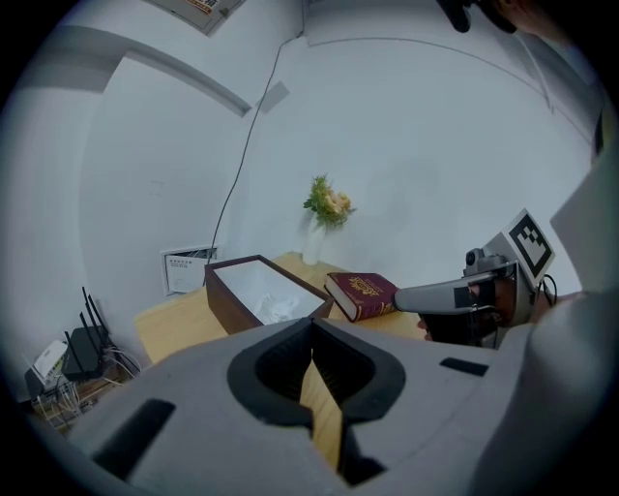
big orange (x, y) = Not in view
further back: the box at pixel x=227, y=304 or pixel x=245, y=245 = pixel x=245, y=245
straight-line distance pixel x=186, y=323 to pixel x=204, y=339 (cm) = 5.4
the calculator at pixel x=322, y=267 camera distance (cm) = No calculator in this image
camera range to pixel x=280, y=121 (cm) = 63.1
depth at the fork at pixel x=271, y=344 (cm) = Not in the image
